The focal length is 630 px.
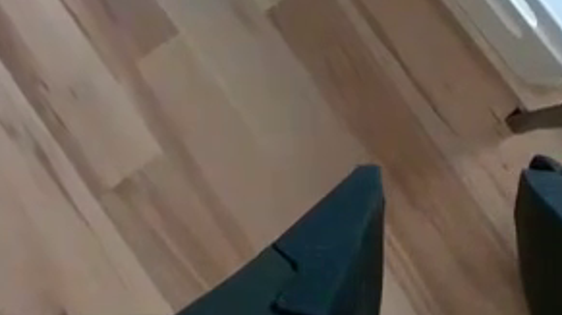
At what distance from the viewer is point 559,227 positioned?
0.08 meters

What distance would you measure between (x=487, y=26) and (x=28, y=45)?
0.25 m

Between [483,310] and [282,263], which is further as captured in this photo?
[483,310]

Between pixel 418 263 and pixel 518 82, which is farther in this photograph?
pixel 418 263

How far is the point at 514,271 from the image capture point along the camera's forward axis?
33.8 centimetres

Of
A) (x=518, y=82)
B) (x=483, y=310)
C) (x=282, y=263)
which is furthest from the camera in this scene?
(x=483, y=310)

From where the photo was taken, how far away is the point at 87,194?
1.201 feet

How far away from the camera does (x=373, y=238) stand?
8.3 centimetres

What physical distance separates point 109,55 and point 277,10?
96 mm

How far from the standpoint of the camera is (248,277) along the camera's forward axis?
0.228 ft

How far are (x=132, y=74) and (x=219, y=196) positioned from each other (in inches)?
3.28

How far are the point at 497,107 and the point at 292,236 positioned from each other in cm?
29.0

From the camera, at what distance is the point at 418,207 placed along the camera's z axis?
34.5 cm

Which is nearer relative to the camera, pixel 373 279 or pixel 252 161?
pixel 373 279

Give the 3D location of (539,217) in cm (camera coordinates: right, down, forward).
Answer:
(3.7, 0.9, 8.7)

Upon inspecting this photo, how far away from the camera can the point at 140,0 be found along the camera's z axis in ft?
1.20

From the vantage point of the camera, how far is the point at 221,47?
360mm

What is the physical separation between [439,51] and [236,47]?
0.12 meters

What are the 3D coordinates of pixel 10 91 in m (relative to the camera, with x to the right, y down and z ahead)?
(-0.145, -0.038, 0.373)

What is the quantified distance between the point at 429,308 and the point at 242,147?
134 millimetres

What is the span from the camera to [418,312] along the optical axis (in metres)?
0.34

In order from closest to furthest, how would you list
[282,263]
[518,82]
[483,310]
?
[282,263] → [518,82] → [483,310]

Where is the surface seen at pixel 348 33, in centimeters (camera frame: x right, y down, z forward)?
(3.9, -7.0, 35.2)
